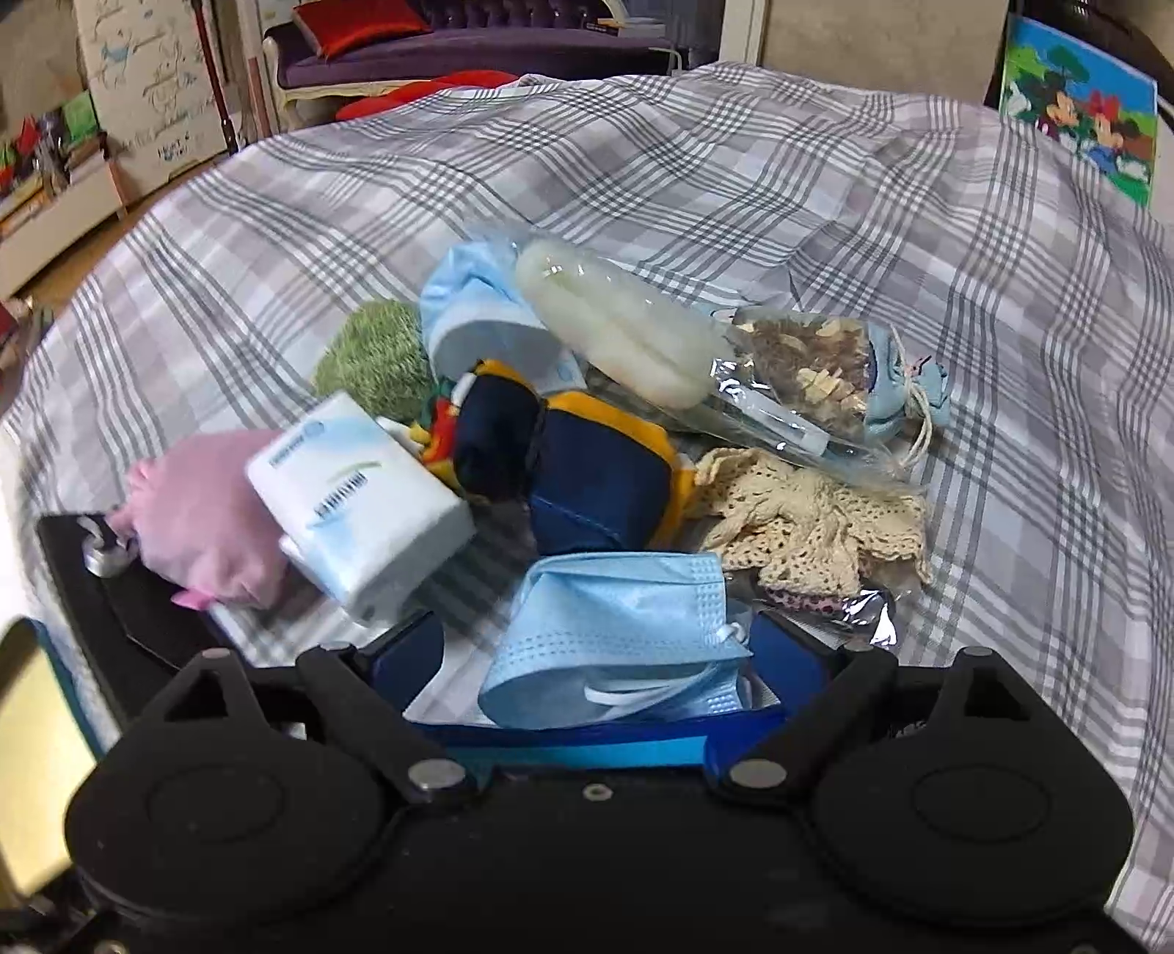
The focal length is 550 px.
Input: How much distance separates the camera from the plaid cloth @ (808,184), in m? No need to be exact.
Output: approximately 0.39 meters
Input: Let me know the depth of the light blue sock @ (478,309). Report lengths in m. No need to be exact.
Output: approximately 0.19 meters
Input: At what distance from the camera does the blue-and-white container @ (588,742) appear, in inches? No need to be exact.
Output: approximately 4 inches
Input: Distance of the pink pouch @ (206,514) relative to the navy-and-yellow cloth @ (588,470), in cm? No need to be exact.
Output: approximately 15 centimeters
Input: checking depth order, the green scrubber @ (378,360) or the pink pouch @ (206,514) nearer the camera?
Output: the pink pouch
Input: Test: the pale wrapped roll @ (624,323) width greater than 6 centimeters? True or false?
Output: false
